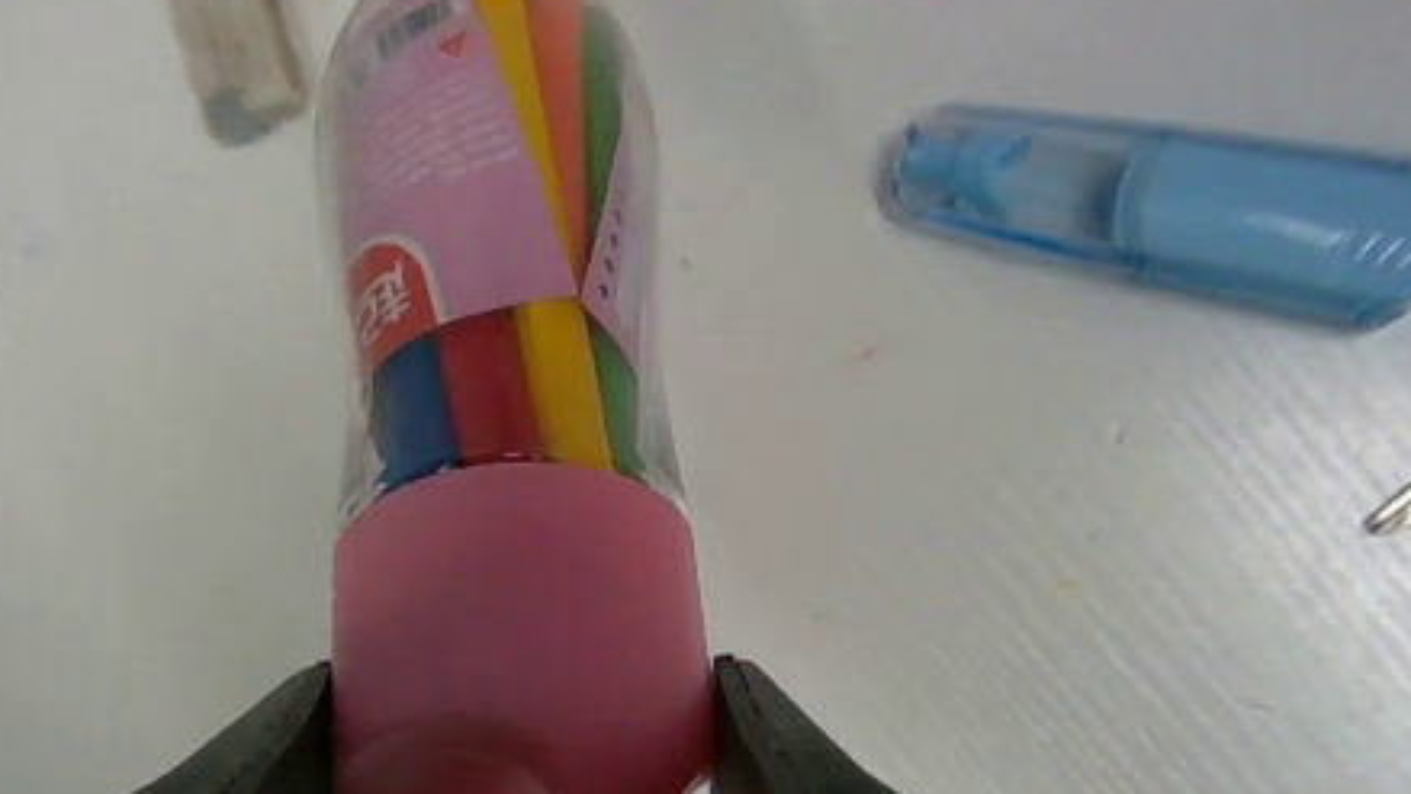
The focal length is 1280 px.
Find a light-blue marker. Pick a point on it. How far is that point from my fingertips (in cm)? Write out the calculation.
Where the fingertips would meet: pixel (530, 694), depth ~ 14.9 cm
Light-blue marker: pixel (1329, 233), depth ~ 19.6 cm
Forward = object depth - fingertip depth = 19.6 - 14.9 = 4.7 cm
Right of the fingertips ~ 12.3 cm
Down from the fingertips ~ -6.5 cm
Distance = sqrt(forward**2 + right**2 + down**2) = sqrt(4.7**2 + 12.3**2 + (-6.5)**2) = 14.7 cm
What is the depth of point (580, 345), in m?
0.147
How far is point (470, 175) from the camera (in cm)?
15.6
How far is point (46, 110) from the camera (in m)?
0.281
